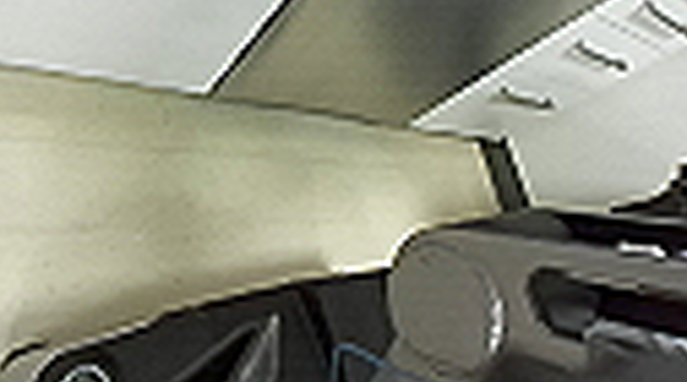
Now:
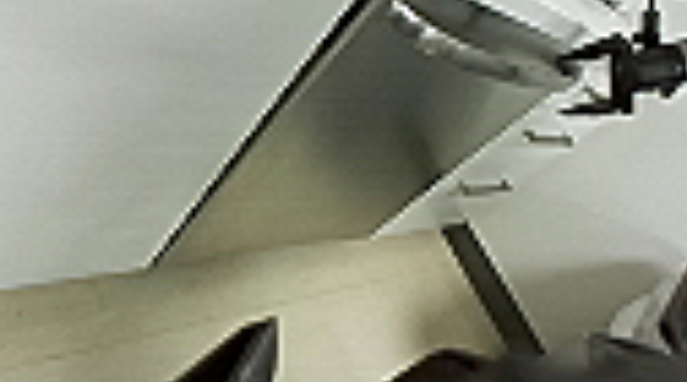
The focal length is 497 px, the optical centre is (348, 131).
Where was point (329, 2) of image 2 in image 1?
out of view
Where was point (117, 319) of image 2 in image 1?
[177, 132]
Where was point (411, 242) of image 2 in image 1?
[447, 145]
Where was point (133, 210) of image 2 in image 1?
[202, 27]
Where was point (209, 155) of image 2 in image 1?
out of view
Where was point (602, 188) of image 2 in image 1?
[646, 121]
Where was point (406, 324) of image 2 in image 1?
[424, 210]
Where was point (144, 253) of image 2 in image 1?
[204, 77]
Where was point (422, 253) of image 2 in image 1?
[455, 157]
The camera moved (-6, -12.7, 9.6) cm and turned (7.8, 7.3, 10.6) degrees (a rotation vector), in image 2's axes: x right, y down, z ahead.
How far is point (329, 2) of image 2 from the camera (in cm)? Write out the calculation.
Same point in image 1: out of view, so can't triangulate
Depth by eye: about 53.6 cm
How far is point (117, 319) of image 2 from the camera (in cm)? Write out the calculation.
Same point in image 1: (177, 132)
Lens distortion: small
Corrected for the turn = (177, 132) rotated by (-7.8, -7.3, -10.6) degrees = (110, 242)
Parallax in y = 242 - 319 = -77 px
Pixels from centre = 242 - 131 = 111 px
Depth = (focal length * move down - pixels from centre * move ahead) / parallax = (497 * (-12.7) - 111 * 9.6) / (-77) = (-6311.9 - 1065.6) / (-77) = -7377.5 / (-77) = 95.8 cm
